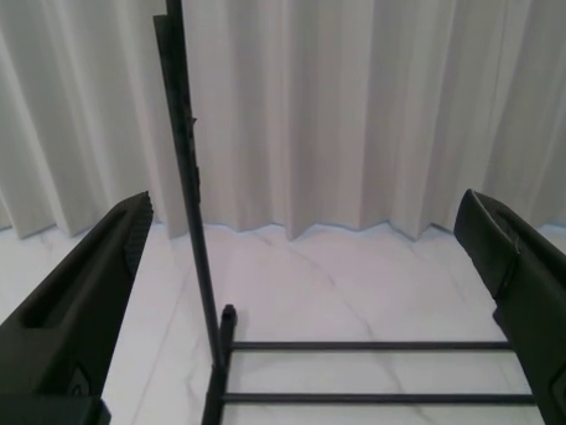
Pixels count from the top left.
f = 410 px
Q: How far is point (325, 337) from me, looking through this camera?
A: 1.013 m
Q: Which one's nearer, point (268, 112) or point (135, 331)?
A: point (135, 331)
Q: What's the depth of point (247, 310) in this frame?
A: 1.097 m
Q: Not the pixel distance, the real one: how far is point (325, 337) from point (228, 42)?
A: 0.838 m
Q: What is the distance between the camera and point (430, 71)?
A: 1.141 m
